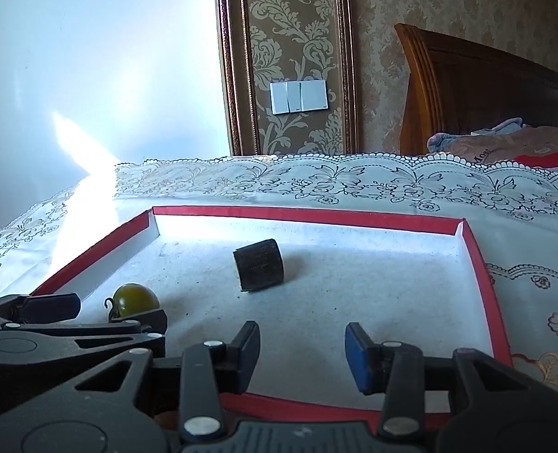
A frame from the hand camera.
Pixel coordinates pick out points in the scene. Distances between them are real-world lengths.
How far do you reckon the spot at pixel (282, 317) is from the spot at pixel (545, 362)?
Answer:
17.7 cm
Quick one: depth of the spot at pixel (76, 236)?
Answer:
39.6 cm
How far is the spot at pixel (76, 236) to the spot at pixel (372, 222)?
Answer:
36.8 cm
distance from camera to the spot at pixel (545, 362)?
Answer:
14.7 cm
